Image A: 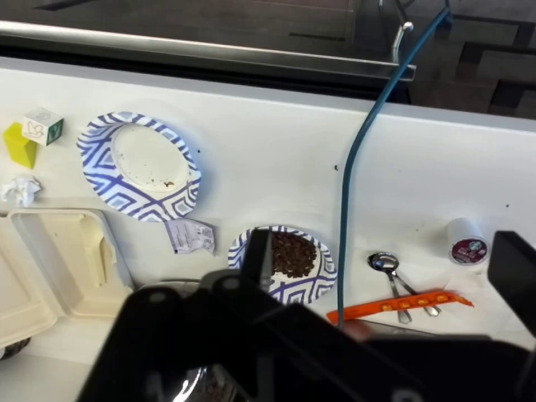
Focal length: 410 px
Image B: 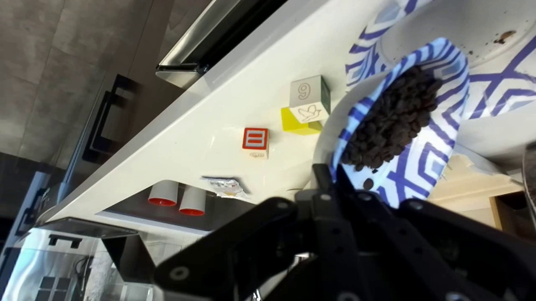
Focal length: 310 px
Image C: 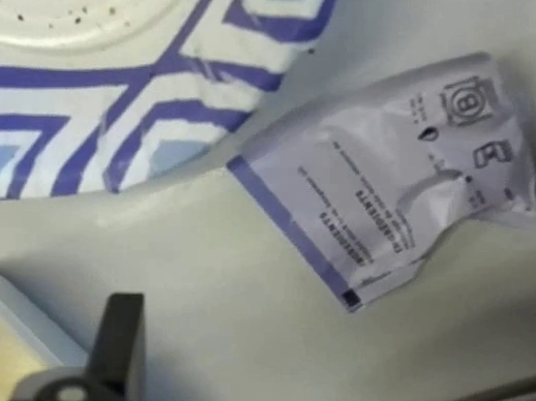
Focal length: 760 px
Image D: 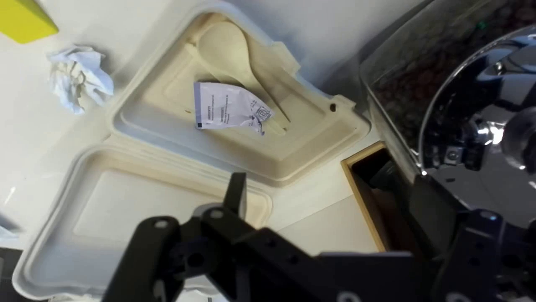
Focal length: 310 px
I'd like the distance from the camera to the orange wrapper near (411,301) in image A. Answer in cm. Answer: 59.2
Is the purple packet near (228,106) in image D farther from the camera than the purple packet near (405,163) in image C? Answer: Yep.
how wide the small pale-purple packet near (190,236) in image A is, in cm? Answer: 7.0
